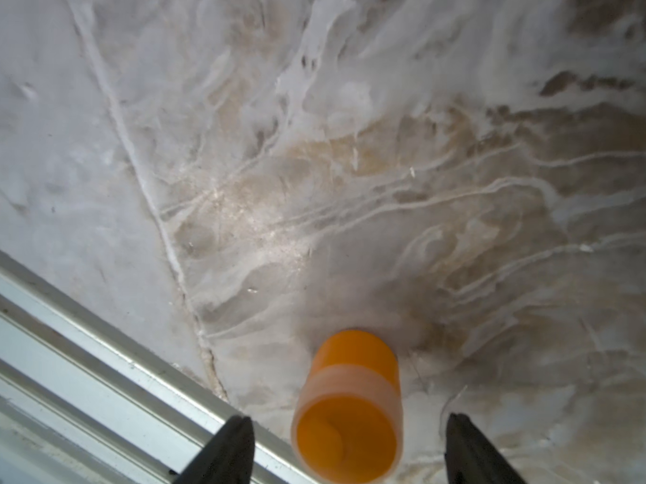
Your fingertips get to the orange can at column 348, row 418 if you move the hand 0.1 centimeters left, 0.8 centimeters up and 0.2 centimeters back.
